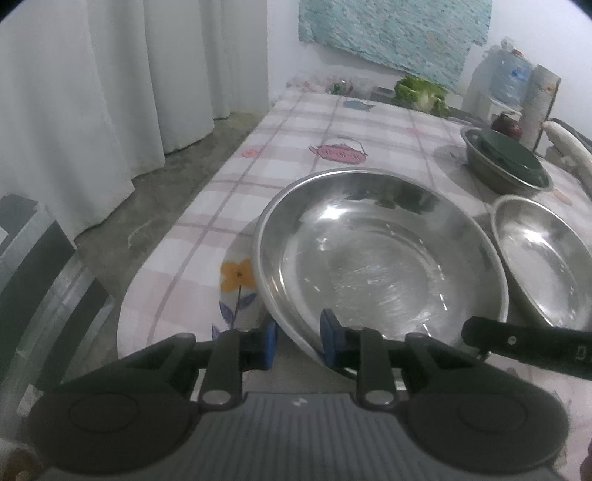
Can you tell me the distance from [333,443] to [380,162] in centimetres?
33.9

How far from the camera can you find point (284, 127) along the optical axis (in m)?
0.395

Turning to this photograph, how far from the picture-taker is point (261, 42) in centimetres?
128.1

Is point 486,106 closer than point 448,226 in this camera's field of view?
No

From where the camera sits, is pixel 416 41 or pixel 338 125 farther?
pixel 416 41

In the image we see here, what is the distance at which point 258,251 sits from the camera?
0.168 metres

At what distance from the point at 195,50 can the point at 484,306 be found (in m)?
1.596

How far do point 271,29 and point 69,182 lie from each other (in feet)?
4.546

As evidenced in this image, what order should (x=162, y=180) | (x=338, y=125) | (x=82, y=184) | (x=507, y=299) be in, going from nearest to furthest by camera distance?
(x=507, y=299)
(x=338, y=125)
(x=82, y=184)
(x=162, y=180)

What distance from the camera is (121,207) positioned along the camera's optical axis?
1.007 m

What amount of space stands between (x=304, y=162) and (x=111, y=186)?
1001mm

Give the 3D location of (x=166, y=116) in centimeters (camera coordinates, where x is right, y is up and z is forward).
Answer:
(-64.1, 65.8, 112.4)

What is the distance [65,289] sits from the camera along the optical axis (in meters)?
0.503

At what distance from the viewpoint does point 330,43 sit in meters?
1.610

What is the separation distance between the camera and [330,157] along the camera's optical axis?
334 mm

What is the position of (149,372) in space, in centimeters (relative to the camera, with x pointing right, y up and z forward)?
(-4.2, -3.5, 6.6)

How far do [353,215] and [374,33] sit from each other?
6.698ft

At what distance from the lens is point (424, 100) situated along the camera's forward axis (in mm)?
592

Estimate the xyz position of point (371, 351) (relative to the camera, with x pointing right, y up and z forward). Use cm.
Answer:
(2.4, -3.3, 8.4)

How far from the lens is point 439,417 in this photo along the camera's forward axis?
4.9cm

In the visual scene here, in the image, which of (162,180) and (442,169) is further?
(162,180)

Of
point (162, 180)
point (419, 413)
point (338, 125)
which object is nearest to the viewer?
point (419, 413)

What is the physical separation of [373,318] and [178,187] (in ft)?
3.685
